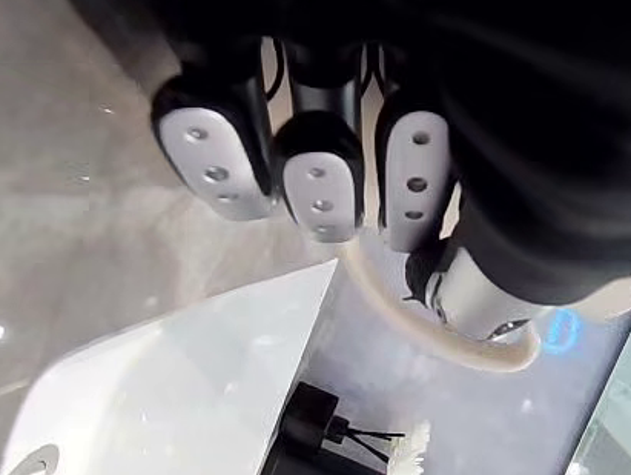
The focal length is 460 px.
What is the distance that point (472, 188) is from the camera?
0.076 metres

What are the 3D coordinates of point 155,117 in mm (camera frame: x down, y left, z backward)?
(-21, 28, -89)

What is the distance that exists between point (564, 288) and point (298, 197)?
57mm

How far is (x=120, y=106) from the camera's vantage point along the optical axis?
0.114 metres

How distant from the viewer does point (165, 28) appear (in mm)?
83

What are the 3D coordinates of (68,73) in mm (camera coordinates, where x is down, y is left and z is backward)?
(-30, 44, -95)

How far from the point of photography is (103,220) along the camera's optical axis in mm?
127

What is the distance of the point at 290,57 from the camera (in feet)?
0.297

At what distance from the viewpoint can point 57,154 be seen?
0.105 m

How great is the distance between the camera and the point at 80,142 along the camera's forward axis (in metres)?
0.109

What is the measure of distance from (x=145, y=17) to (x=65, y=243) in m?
0.054

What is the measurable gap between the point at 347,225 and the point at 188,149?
0.038m

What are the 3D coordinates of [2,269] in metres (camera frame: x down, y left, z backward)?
(0.007, 0.062, -0.106)

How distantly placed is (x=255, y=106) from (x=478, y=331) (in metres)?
0.070

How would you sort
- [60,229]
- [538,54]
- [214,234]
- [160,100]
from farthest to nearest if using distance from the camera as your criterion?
[214,234] > [60,229] > [160,100] > [538,54]

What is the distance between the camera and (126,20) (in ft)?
0.339

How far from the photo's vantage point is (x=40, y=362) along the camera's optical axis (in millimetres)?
128

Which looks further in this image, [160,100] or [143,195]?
[143,195]

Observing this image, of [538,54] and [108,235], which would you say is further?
[108,235]

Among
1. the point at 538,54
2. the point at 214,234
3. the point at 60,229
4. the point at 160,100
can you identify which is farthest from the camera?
the point at 214,234

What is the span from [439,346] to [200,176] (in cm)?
13.6

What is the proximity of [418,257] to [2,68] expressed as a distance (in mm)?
85
